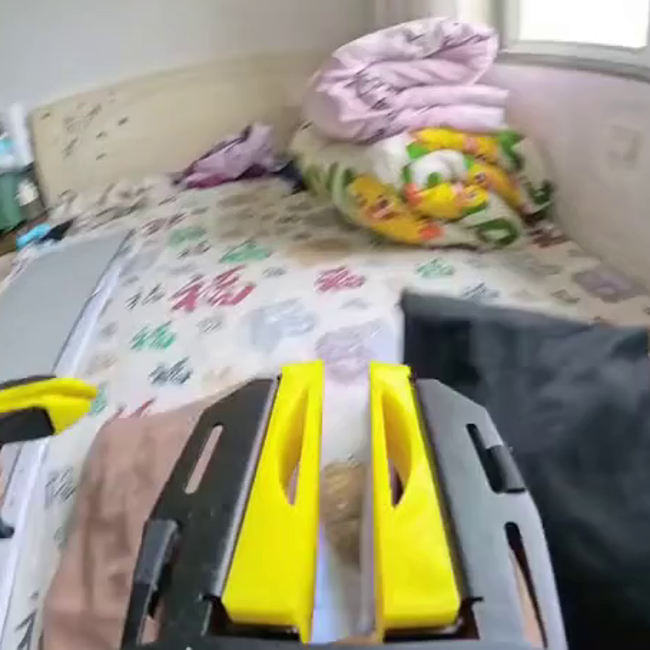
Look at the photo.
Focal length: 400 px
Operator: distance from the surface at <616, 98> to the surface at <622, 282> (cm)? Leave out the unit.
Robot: 49.3
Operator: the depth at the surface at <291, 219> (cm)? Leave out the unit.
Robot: 129.5
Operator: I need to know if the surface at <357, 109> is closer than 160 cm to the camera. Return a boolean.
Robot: true
